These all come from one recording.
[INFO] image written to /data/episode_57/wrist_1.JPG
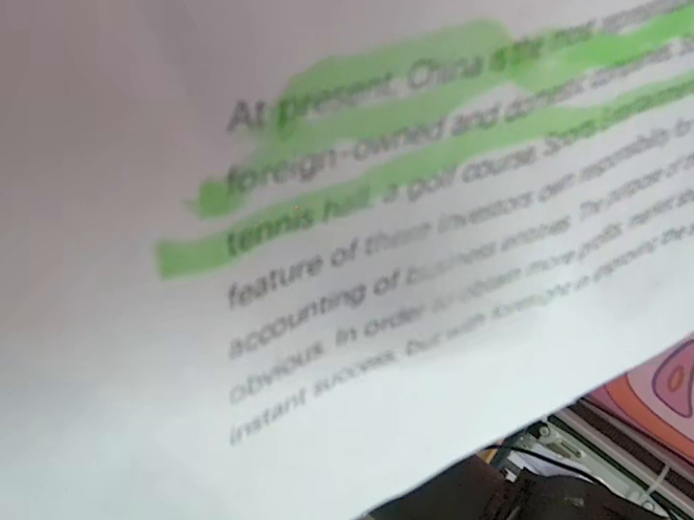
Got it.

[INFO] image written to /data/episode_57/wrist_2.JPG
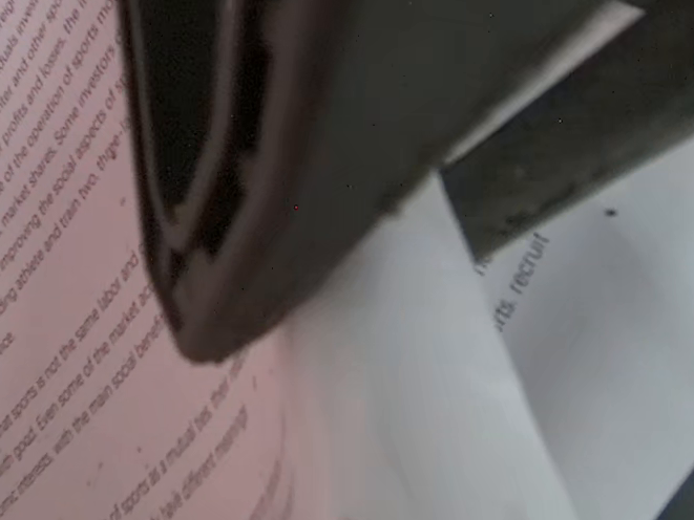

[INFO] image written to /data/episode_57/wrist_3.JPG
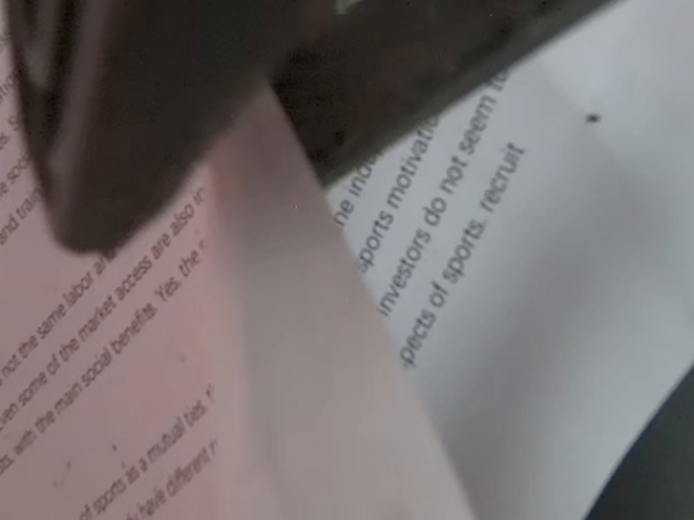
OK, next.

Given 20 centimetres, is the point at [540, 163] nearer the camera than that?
yes

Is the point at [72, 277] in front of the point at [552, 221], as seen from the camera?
no

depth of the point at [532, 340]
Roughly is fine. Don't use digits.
eleven centimetres

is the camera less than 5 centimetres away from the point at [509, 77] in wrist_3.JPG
no

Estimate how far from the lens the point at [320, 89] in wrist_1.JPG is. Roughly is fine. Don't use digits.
seven centimetres

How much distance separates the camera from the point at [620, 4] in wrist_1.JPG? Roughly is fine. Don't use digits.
eight centimetres

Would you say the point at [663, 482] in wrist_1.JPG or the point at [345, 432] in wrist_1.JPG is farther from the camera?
the point at [663, 482] in wrist_1.JPG

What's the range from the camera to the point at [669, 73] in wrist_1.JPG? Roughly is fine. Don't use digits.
ten centimetres

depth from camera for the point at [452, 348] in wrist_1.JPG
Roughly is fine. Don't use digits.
twelve centimetres

